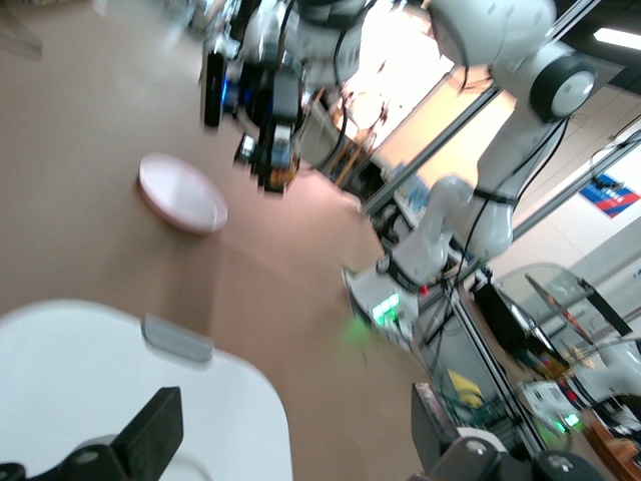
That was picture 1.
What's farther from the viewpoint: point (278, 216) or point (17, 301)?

That would be point (278, 216).

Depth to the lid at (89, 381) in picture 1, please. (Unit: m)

Maybe 0.266 meters.

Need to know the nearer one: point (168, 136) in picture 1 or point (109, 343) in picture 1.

Point (109, 343) in picture 1 is in front.

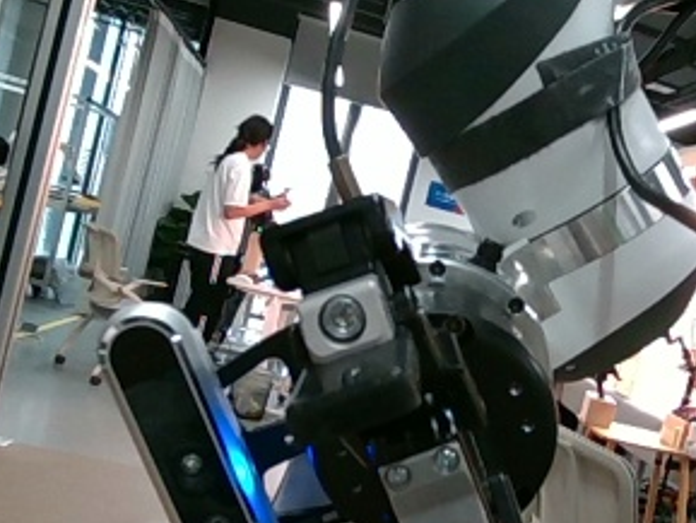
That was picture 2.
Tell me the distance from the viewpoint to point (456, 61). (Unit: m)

Somewhere near 0.388 meters.

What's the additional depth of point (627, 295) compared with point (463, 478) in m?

Depth difference is 0.076 meters.

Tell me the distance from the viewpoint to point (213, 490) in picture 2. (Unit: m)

Roughly 0.290 meters from the viewpoint.

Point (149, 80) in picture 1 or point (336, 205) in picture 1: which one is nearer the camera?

That's point (149, 80) in picture 1.

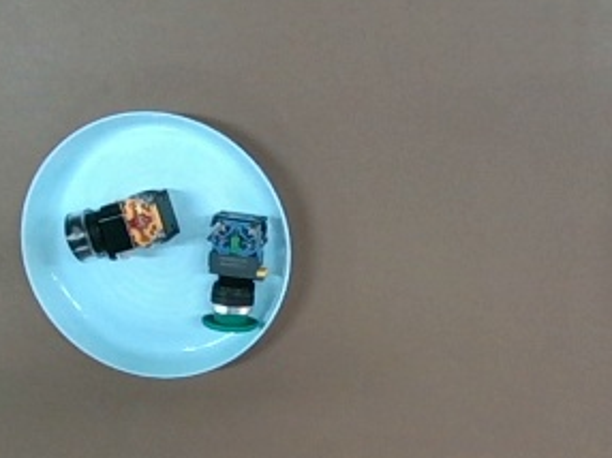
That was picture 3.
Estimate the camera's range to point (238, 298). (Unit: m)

Looks like 0.566 meters.

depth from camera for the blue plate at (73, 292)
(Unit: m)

That's 0.603 meters.

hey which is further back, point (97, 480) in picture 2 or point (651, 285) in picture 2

Point (97, 480) in picture 2, I'd say.

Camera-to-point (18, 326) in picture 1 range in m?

0.262 meters or so.

